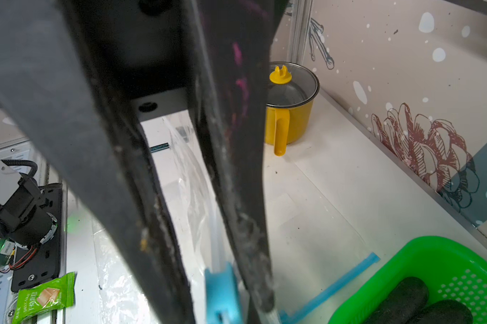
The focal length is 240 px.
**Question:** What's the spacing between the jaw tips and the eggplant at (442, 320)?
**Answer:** 16 in

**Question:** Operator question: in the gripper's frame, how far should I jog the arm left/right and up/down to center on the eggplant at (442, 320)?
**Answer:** right 11 in / down 10 in

